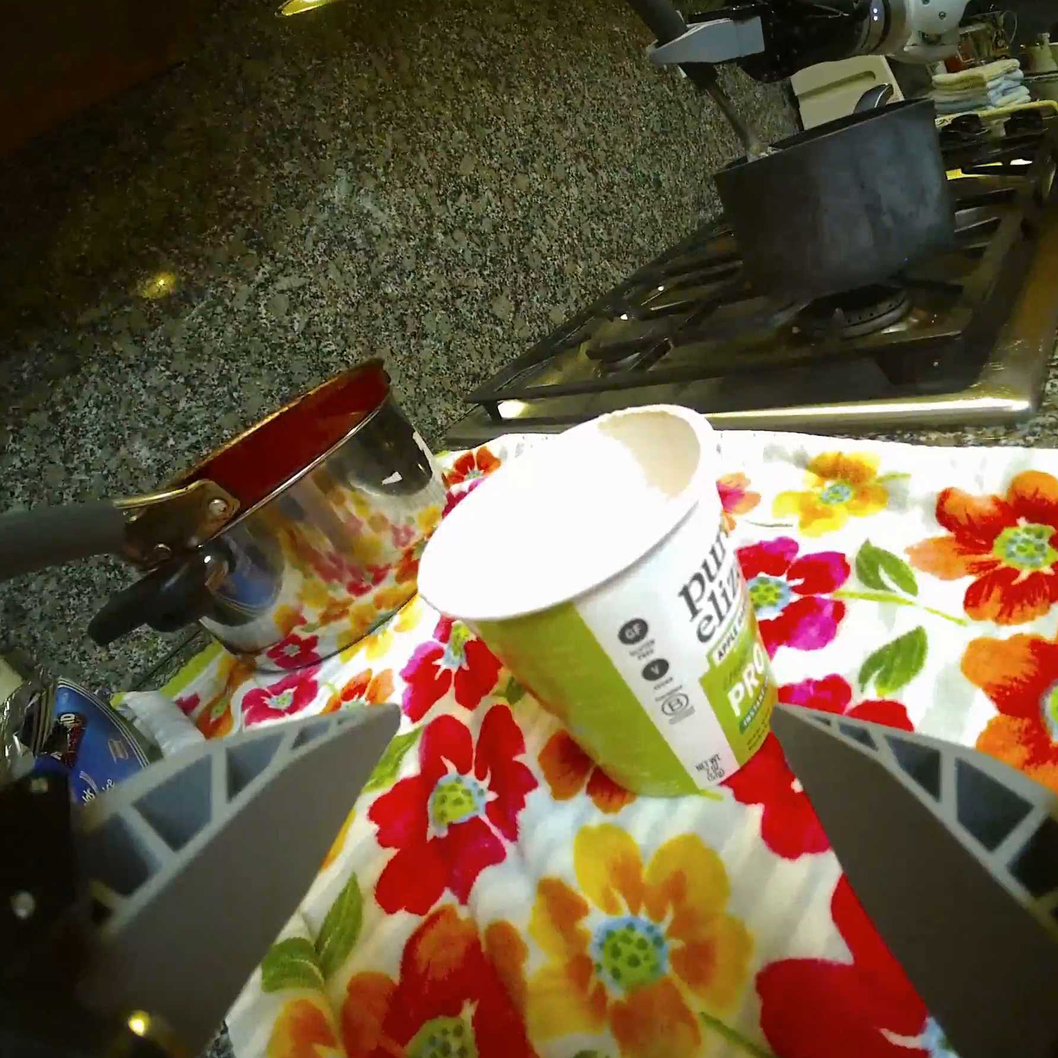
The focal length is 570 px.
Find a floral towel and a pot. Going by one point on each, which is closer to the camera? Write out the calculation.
Floral towel: pixel (892, 624), depth ≈ 18.4 cm
Pot: pixel (838, 204), depth ≈ 29.8 cm
Depths: 18.4 < 29.8
Closer to the camera: floral towel
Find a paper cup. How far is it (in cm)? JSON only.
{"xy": [589, 574], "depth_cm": 11.9}
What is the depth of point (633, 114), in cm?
77.9
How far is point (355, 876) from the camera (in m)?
0.198
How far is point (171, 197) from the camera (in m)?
0.444
